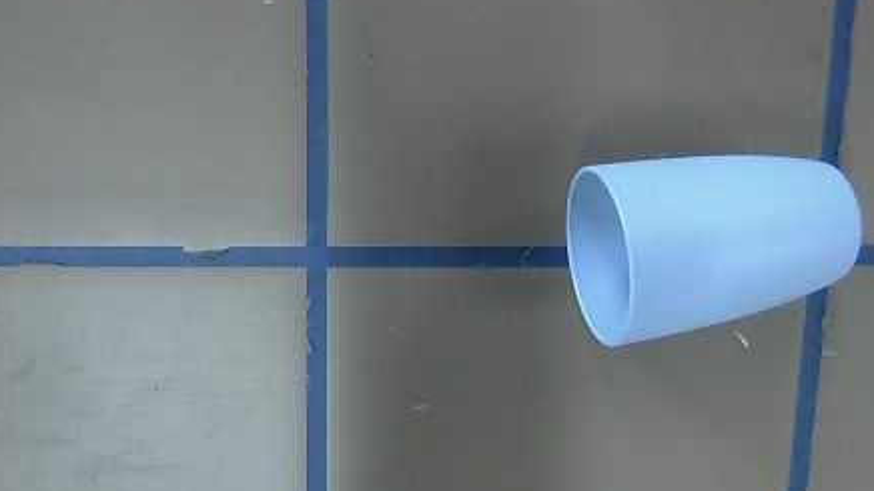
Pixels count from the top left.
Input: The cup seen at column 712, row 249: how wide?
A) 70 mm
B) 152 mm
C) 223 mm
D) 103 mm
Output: A
